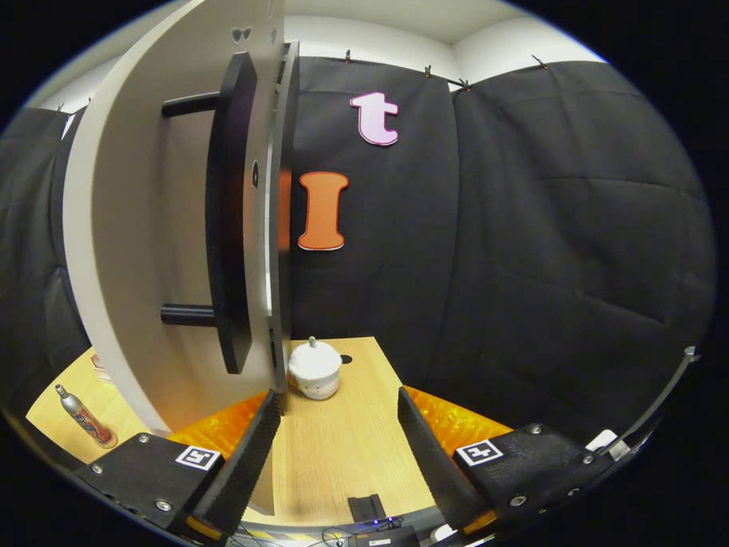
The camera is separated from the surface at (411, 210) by 22.5 inches.
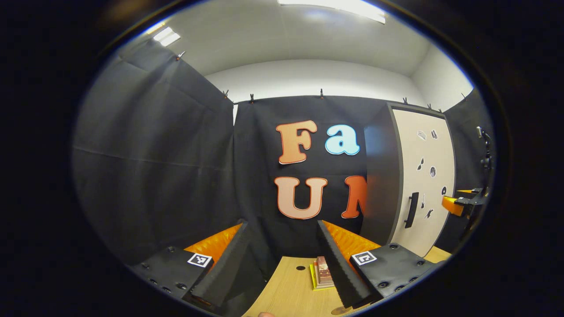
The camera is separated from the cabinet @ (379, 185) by 20.0 inches.
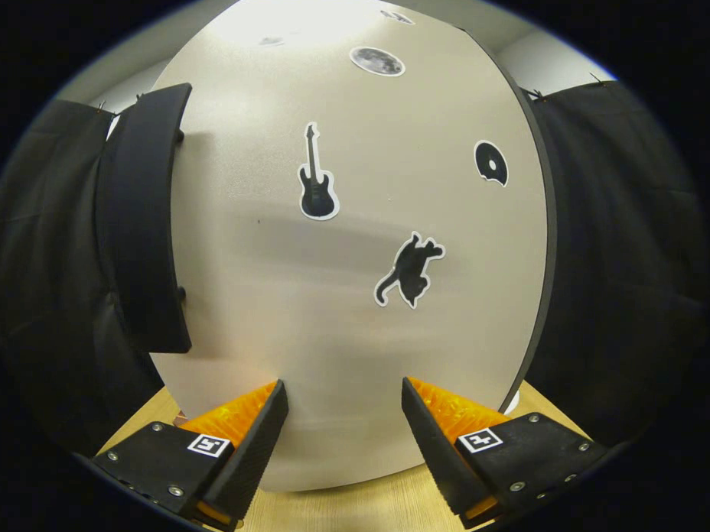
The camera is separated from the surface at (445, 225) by 5.3 inches.
